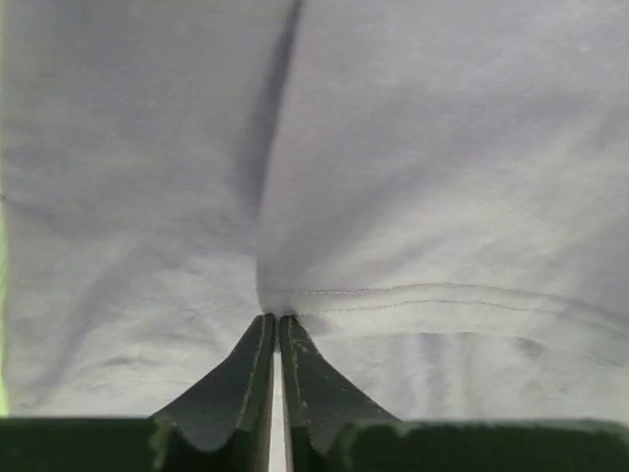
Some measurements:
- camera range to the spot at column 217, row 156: 6.1 inches.
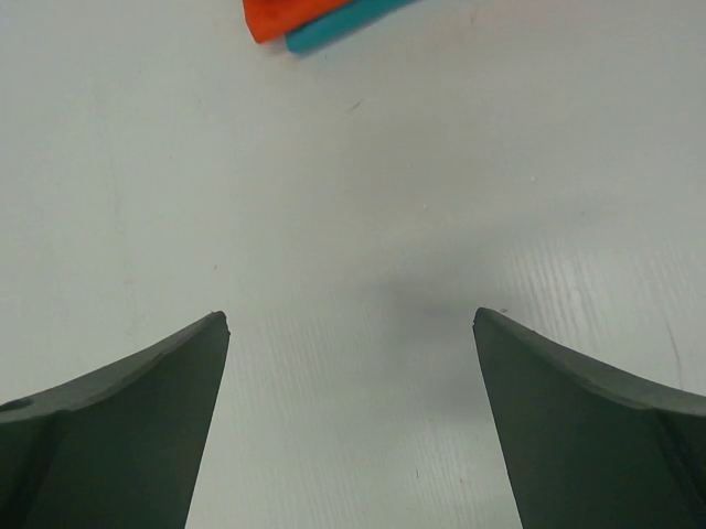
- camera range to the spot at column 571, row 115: 10.7 inches.
